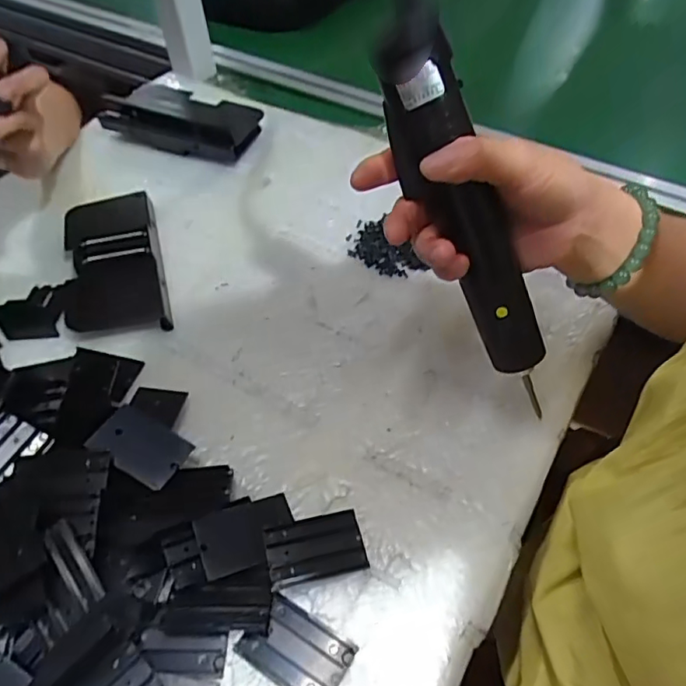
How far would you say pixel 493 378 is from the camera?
39.2 centimetres

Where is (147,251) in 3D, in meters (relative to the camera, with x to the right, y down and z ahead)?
(-0.159, -0.074, 0.459)

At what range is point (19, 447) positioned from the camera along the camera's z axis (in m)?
0.342

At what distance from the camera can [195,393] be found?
1.293ft

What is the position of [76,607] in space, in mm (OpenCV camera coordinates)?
(-133, 133, 285)

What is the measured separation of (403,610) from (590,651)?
0.393 ft

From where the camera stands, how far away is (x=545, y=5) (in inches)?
33.66

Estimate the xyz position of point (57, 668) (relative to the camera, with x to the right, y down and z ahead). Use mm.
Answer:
(-131, 150, 263)

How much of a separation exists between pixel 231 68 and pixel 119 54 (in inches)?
9.72

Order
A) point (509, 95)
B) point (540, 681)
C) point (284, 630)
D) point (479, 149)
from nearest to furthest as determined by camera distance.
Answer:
point (479, 149), point (284, 630), point (540, 681), point (509, 95)

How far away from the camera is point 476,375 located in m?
0.398

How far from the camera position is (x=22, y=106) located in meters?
0.427

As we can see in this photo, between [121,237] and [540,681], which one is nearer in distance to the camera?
[540,681]

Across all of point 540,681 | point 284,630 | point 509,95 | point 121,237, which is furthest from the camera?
point 509,95

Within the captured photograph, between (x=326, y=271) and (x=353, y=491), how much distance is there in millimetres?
199

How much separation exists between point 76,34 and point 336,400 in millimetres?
759

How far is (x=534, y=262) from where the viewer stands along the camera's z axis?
324 mm

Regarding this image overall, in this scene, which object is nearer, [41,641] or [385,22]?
[41,641]

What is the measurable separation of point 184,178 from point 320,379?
0.290 metres

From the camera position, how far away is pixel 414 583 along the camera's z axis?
312mm

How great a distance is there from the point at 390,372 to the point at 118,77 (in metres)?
0.751

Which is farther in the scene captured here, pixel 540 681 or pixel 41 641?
pixel 540 681

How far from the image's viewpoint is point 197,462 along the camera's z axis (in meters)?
0.365
